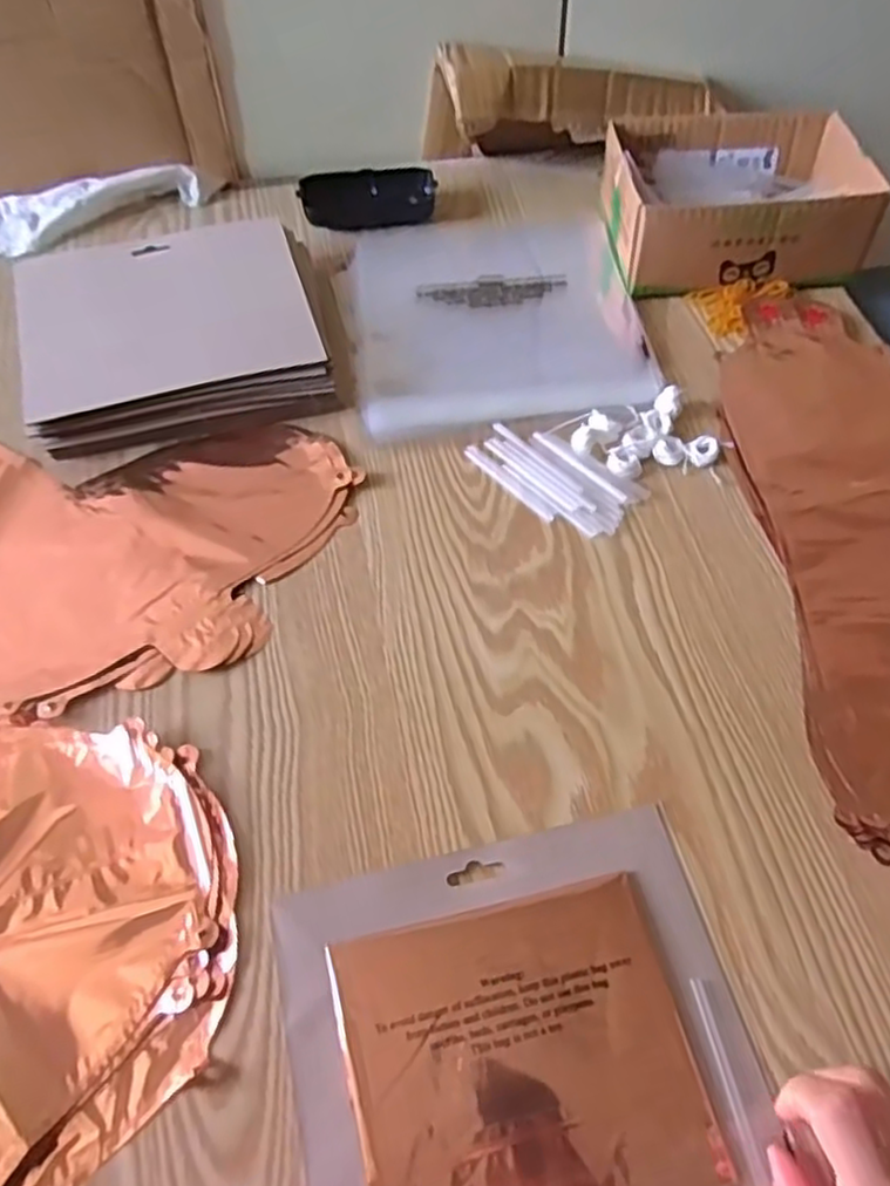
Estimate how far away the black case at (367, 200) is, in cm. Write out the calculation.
Edge pixels: (296, 195), (438, 184)
Actual size ≈ 11.6 cm
Apparent size = sqrt((438 - 296)^2 + (195 - 184)^2) = 142 px
Focal length ≈ 810 px
Depth = focal length * actual size / apparent size = 810 * 11.6 / 142 = 66.2 cm
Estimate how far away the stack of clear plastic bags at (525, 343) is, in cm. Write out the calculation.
Edge pixels: (354, 369), (661, 371)
Actual size ≈ 23.5 cm
Apparent size = sqrt((661 - 354)^2 + (371 - 369)^2) = 307 px
Depth = focal length * actual size / apparent size = 810 * 23.5 / 307 = 62.0 cm
